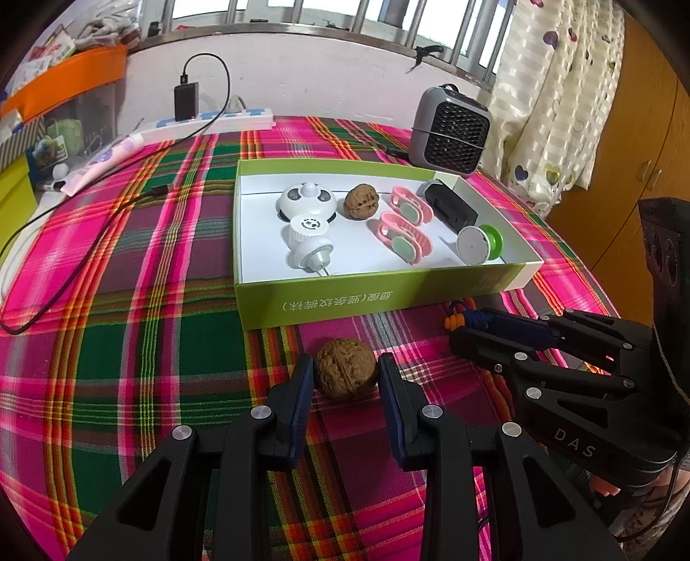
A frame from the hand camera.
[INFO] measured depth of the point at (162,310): 5.1 inches
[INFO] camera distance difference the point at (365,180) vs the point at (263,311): 4.7 inches
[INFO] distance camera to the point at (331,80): 17.8 inches
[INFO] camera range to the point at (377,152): 14.1 inches
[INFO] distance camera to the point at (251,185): 8.3 inches
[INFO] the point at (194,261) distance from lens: 6.2 inches
